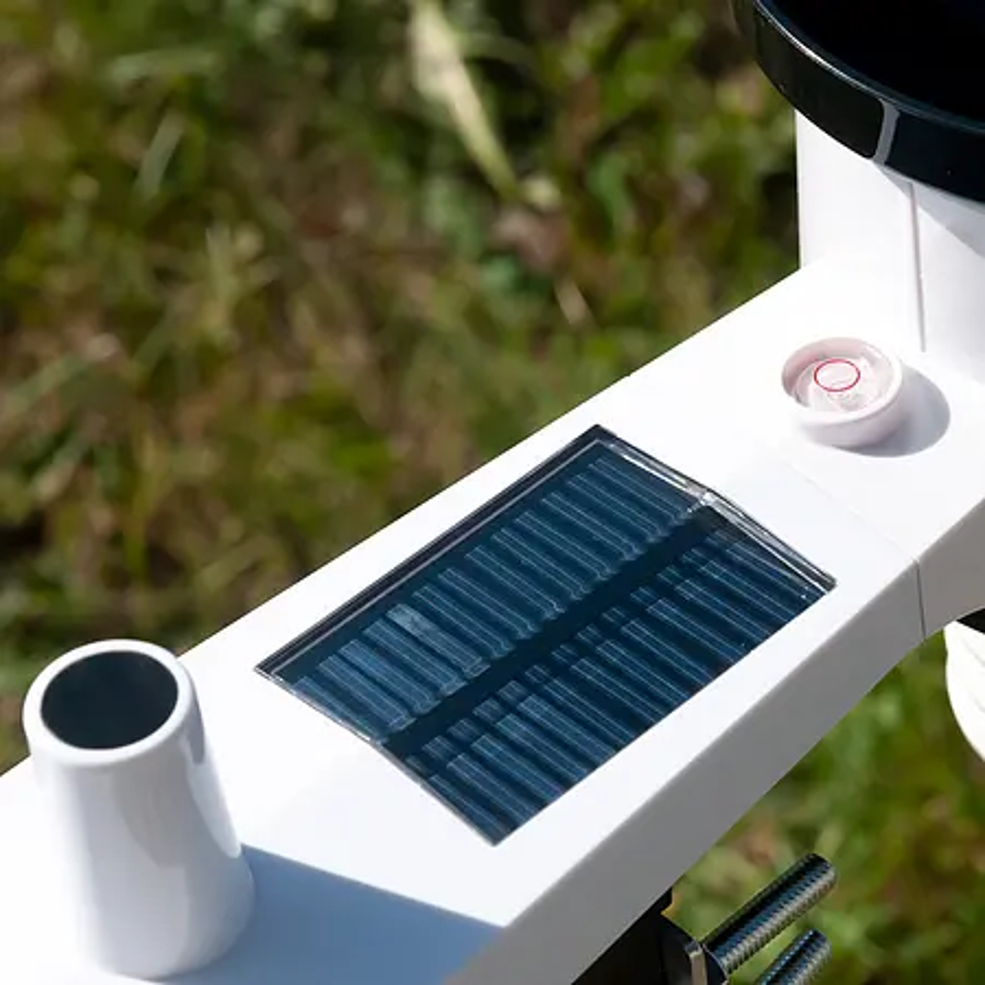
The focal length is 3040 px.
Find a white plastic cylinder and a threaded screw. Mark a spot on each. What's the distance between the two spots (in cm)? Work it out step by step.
White plastic cylinder: at (134, 810), depth ≈ 38.4 cm
Threaded screw: at (771, 913), depth ≈ 47.3 cm
Difference in the image plane ≈ 9.2 cm
Depth difference = 47.3 − 38.4 = 8.9 cm
Total distance = √(difference in the image plane² + depth difference²) = √(9.2² + 8.9²) = 12.8 cm
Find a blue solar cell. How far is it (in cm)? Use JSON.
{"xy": [548, 629], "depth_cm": 45.0}
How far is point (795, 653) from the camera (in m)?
0.45
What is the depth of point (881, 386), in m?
0.48
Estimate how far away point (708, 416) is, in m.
0.48
